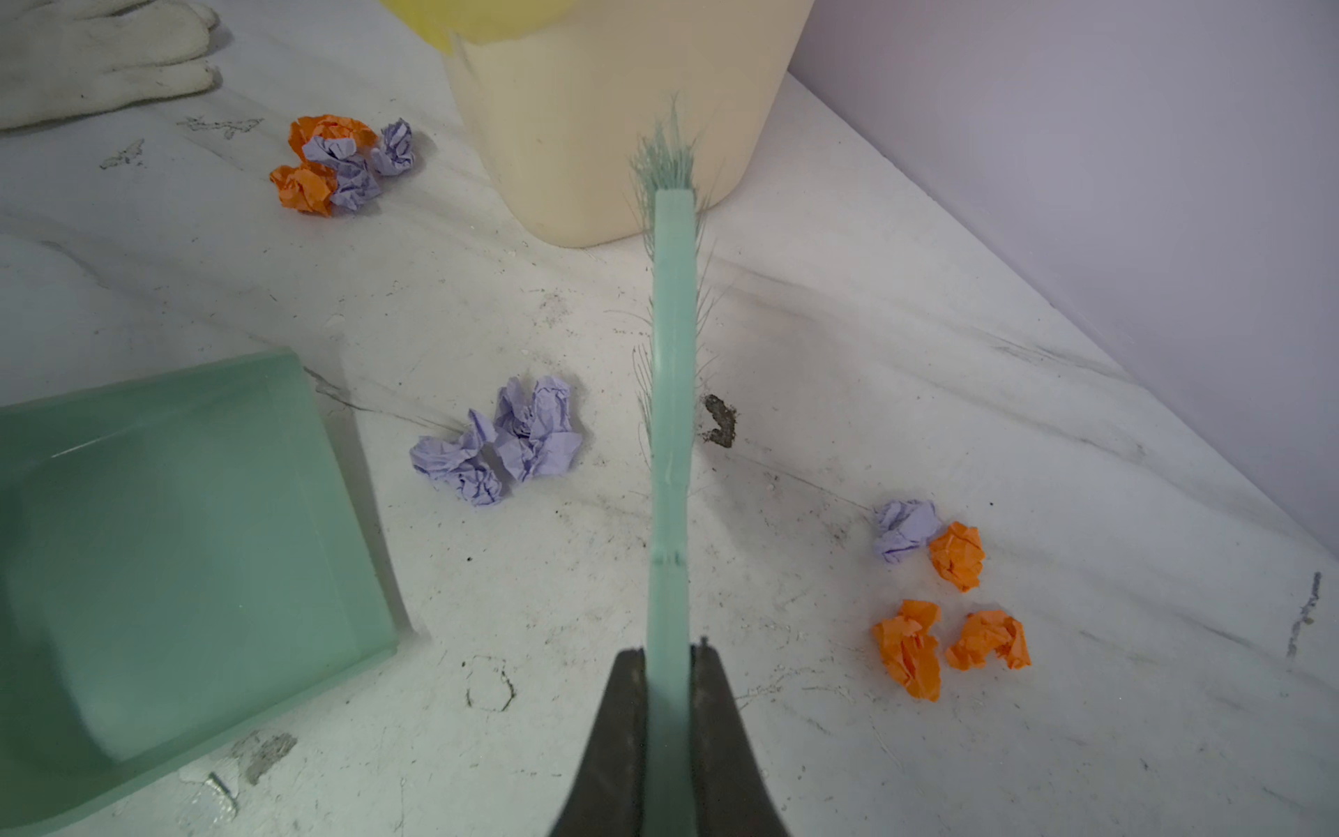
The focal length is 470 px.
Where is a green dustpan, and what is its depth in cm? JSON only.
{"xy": [192, 602], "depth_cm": 19.0}
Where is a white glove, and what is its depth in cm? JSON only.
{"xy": [104, 62], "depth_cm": 30.9}
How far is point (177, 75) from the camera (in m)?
0.316
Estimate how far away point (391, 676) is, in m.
0.205
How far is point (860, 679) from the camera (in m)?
0.234
